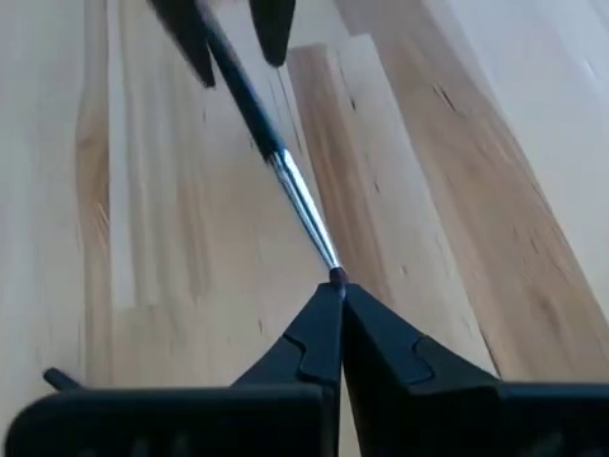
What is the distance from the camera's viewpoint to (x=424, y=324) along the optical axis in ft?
0.478

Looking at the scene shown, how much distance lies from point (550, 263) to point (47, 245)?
0.197 meters

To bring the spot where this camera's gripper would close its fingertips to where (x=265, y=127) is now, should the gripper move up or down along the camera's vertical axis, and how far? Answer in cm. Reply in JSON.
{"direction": "up", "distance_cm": 5.0}

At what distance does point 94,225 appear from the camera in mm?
170

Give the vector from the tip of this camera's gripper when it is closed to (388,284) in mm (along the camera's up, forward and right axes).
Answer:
(-2, 43, 20)

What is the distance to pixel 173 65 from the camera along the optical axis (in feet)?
0.667

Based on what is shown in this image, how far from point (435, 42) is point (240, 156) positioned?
0.110 meters

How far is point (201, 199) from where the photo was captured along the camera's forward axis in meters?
0.172

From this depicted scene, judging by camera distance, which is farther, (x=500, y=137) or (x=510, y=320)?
(x=500, y=137)

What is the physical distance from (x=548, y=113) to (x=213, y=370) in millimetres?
174

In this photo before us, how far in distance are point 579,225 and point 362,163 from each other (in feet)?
0.286

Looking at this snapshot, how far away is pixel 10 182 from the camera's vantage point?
7.15 inches

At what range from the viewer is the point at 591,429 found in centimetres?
3.5

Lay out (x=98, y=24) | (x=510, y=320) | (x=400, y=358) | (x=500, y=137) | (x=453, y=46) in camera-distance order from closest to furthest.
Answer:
(x=400, y=358) → (x=510, y=320) → (x=500, y=137) → (x=453, y=46) → (x=98, y=24)

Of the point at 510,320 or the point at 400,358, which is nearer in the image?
the point at 400,358

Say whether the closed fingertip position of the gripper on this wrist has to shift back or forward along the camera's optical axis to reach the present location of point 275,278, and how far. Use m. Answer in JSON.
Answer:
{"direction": "forward", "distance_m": 0.047}

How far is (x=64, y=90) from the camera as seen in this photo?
0.660ft

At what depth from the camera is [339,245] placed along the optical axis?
0.525 ft

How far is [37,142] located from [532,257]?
21.8 centimetres

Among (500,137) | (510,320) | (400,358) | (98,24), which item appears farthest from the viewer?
(98,24)

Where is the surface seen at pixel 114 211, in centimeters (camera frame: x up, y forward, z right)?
(0.7, 17.3, -8.0)

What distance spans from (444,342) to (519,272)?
0.039 m

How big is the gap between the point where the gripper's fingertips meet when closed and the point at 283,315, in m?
0.047

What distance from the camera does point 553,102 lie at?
18.0 centimetres

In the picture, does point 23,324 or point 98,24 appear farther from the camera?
point 98,24

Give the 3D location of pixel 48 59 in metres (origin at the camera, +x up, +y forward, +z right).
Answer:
(0.087, 0.211, -0.132)

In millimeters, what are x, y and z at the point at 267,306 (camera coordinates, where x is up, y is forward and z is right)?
(-29, 152, -14)
